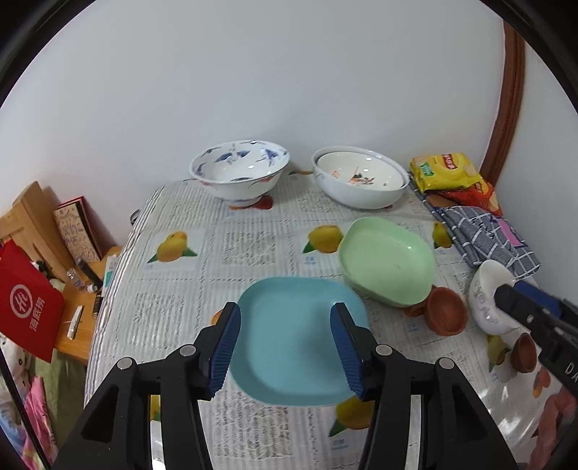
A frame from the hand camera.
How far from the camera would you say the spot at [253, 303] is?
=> 249 mm
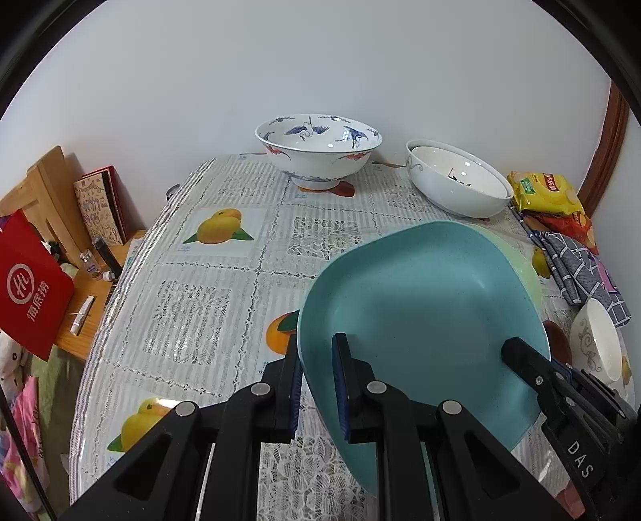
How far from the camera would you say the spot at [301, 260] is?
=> 252 mm
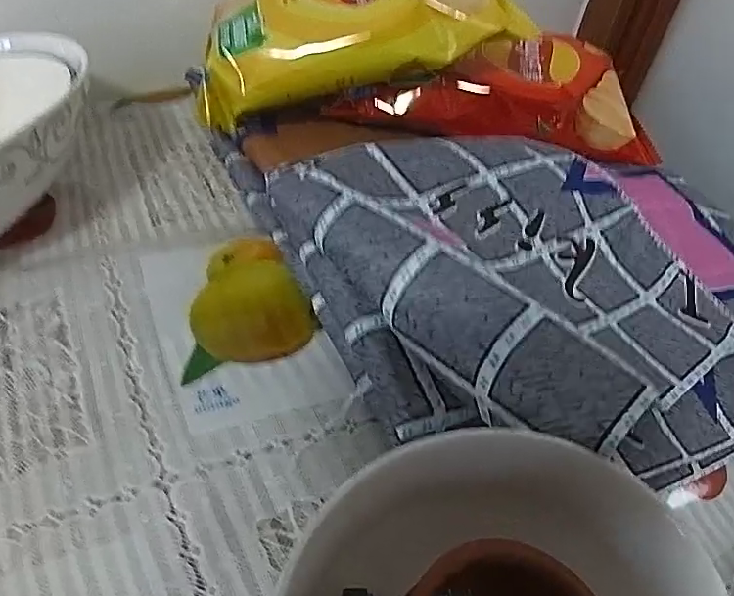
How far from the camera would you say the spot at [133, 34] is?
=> 366 mm
